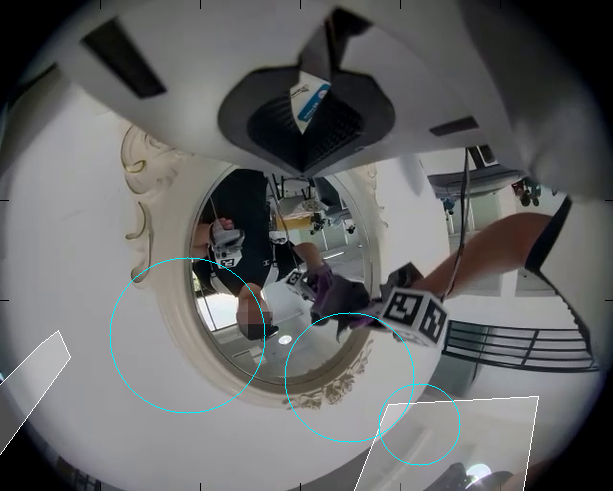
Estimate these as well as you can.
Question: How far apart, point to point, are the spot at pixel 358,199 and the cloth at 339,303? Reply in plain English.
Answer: That's roughly 11.2 in.

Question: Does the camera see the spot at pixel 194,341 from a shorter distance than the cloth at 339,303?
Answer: yes

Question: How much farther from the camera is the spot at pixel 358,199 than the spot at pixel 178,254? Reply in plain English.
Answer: Estimated 8.6 in.

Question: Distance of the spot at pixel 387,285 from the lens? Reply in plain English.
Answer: Roughly 9.8 in from the viewpoint.

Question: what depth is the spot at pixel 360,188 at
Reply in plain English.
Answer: Depth: 14.8 in.

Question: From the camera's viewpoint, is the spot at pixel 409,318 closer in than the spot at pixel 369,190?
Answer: yes

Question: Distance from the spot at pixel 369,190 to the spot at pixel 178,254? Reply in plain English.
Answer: Roughly 18.7 in.

